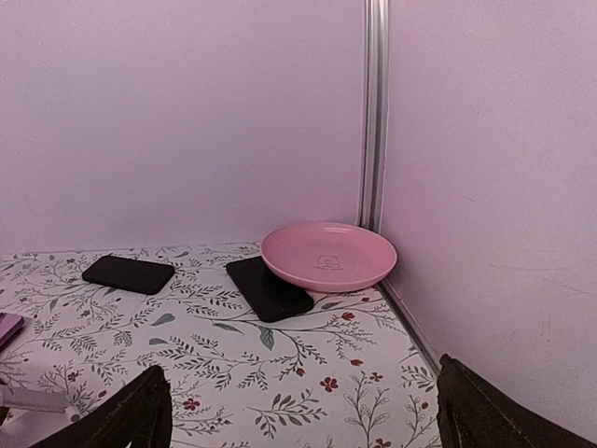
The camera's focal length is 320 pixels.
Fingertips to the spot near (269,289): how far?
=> Approximately 0.312 metres.
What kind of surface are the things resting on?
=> A white surface with a floral pattern
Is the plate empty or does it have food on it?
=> Empty
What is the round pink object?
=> It is a pink plate with a small design in the middle.
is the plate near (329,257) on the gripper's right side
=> Yes.
